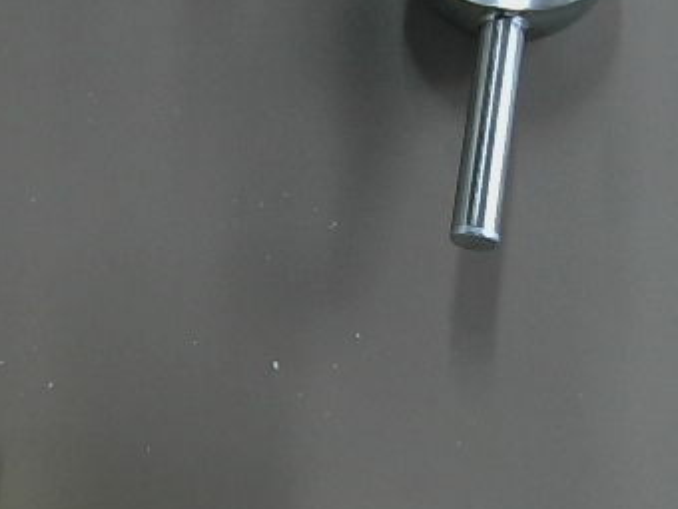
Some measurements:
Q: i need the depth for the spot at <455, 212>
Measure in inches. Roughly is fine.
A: That's 14 in.
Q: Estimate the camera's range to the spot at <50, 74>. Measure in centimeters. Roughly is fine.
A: 42 cm.
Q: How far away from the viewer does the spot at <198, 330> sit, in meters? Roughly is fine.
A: The spot at <198, 330> sits about 0.40 m away.
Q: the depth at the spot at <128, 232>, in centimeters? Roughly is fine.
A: I'd estimate 41 cm.
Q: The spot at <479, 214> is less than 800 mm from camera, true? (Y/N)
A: Y
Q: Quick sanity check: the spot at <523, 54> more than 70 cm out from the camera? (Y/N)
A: N
